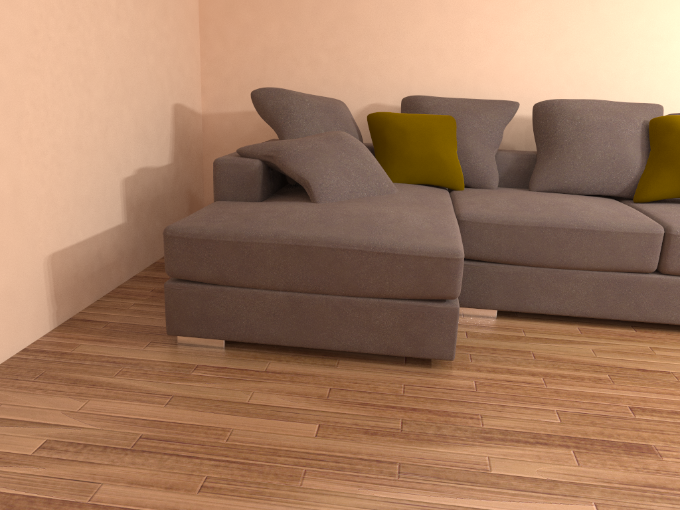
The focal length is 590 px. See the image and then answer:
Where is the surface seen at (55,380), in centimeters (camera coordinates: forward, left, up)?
(230, 111, -49)

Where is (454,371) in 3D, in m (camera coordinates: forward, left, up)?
(2.49, -0.48, -0.49)

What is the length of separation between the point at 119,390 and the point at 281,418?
2.14ft

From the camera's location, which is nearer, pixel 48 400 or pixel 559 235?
pixel 48 400

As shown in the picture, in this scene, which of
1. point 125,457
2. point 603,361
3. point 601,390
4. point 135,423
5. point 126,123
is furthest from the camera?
point 126,123

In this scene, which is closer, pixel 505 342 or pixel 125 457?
pixel 125 457

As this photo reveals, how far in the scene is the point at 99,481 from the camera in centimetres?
174

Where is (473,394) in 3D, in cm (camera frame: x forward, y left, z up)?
(231, -52, -55)

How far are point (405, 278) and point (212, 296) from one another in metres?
0.83

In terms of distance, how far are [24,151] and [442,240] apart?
1.79 metres

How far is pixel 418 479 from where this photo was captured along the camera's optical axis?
1.80 metres

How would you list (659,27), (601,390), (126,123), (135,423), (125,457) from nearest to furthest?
1. (125,457)
2. (135,423)
3. (601,390)
4. (126,123)
5. (659,27)

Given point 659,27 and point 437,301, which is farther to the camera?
point 659,27

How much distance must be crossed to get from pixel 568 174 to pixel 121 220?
262 centimetres

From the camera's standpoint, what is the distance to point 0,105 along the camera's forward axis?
7.57 feet

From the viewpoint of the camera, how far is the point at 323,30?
13.6 feet

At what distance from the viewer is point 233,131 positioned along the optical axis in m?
4.44

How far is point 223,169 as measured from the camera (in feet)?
9.96

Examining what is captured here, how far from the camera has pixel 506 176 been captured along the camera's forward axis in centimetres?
382

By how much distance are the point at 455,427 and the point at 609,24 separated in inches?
123

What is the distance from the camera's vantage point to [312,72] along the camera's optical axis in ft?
13.9

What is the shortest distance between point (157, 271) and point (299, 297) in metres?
1.50

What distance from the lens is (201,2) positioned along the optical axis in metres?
4.22
